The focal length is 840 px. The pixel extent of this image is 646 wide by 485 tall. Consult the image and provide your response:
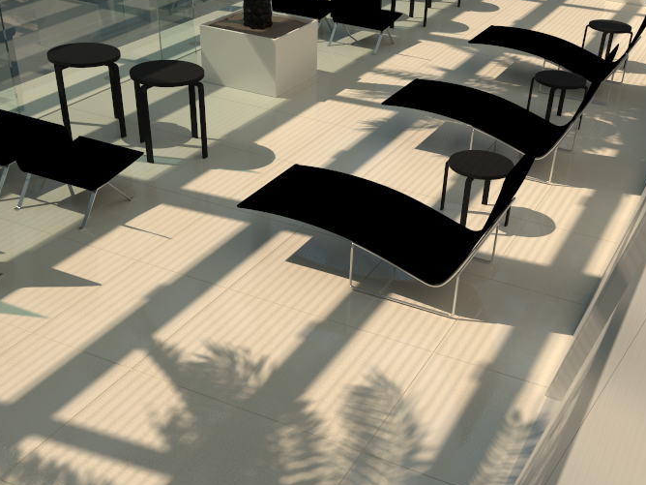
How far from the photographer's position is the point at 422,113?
9.69 m

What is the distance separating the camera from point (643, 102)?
10.3 m

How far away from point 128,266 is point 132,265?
4cm

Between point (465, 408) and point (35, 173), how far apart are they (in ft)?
13.7

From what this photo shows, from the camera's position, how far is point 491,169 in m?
7.10

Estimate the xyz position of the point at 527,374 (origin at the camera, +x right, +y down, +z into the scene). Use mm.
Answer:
(1354, 866, 5468)

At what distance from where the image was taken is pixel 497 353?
566 centimetres

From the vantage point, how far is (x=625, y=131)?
9.45 meters

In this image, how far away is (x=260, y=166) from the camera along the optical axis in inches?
326

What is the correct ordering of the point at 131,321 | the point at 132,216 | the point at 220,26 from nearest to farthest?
the point at 131,321
the point at 132,216
the point at 220,26

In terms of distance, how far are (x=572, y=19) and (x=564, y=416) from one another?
12383mm

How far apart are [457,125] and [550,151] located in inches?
64.1

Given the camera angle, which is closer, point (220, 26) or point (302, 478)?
point (302, 478)

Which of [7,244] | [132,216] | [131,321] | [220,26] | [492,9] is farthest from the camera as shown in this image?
[492,9]

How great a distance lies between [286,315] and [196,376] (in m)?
0.91

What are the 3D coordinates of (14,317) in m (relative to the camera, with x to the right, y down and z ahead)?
(-2.13, 0.52, 5.91)

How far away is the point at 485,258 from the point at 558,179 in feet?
6.14

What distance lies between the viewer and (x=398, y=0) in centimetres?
1421

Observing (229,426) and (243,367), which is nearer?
(229,426)

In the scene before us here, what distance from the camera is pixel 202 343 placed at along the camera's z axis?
5.69m

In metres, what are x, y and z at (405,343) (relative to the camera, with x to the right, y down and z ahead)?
(0.57, 0.69, 5.75)

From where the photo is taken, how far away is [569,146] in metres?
8.99
